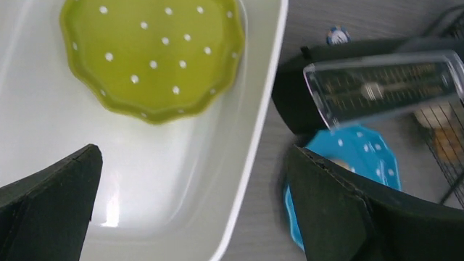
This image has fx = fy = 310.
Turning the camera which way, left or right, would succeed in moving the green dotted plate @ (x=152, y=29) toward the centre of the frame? Left
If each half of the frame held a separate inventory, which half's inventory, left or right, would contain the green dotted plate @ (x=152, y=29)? Left
